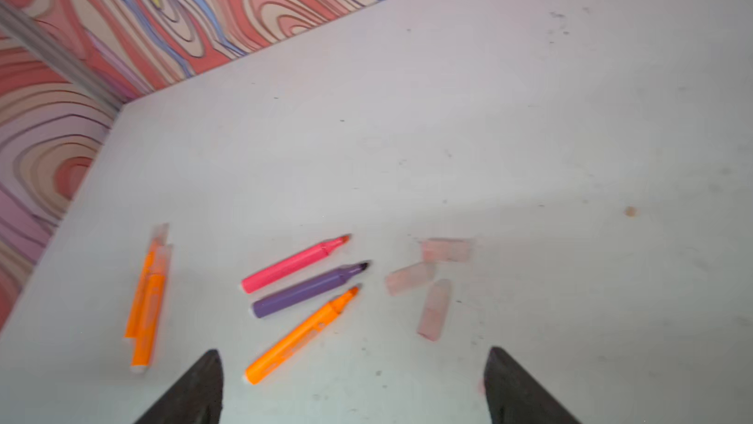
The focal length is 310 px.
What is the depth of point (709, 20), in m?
0.27
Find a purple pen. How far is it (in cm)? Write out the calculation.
Position in the image: (334, 278)
Edges: (253, 311), (368, 265)
Size in the image = sqrt((368 - 253)^2 + (311 - 265)^2) = 124 px
Physical size: about 11.8 cm
Distance from the camera = focal length * physical size / size in the image = 310 * 11.8 / 124 = 29.5 cm
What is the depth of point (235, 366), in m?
0.29
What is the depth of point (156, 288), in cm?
36.9
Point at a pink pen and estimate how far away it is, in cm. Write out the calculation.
Position in the image: (321, 249)
Edges: (243, 287), (349, 237)
Size in the image = sqrt((349 - 243)^2 + (287 - 237)^2) = 117 px
Physical size: about 11.9 cm
Distance from the camera = focal length * physical size / size in the image = 310 * 11.9 / 117 = 31.5 cm
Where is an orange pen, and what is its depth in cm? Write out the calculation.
Position in the image: (309, 329)
Edges: (247, 379), (358, 289)
Size in the image = sqrt((358 - 247)^2 + (379 - 289)^2) = 143 px
Physical size: about 11.9 cm
Distance from the camera = focal length * physical size / size in the image = 310 * 11.9 / 143 = 25.8 cm
